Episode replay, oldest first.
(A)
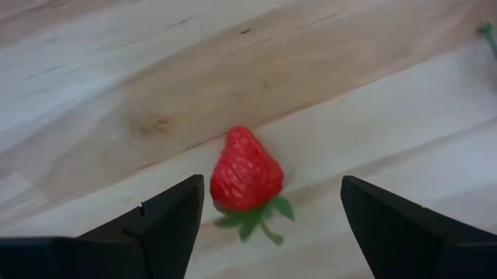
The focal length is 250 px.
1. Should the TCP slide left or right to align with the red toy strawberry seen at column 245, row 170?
left
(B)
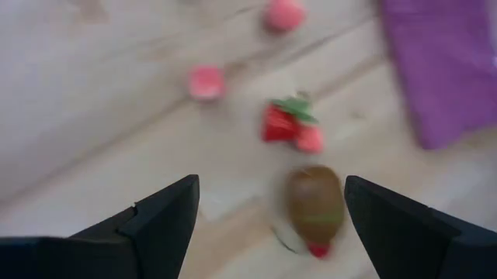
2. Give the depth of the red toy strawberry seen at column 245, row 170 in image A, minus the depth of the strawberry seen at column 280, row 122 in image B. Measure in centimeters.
-10
